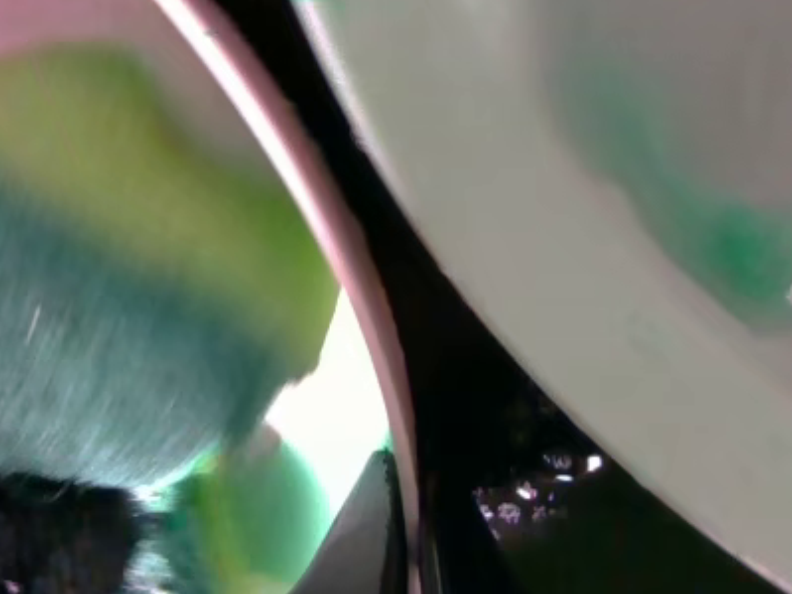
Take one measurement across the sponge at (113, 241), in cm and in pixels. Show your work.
Actual span ≈ 6.7 cm
Opposite edges: (107, 485), (118, 48)
Span in pixels = √((118 - 107)² + (485 - 48)²) = 437 px
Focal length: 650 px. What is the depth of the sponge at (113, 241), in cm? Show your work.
Distance from the camera = focal length · actual span / span in pixels = 650 · 6.7 / 437 = 10.0 cm
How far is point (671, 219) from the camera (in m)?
0.074
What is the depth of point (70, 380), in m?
0.100
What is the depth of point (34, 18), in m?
0.092
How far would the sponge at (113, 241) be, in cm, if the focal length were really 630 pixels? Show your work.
Distance from the camera = focal length · actual span / span in pixels = 630 · 6.7 / 437 = 9.7 cm
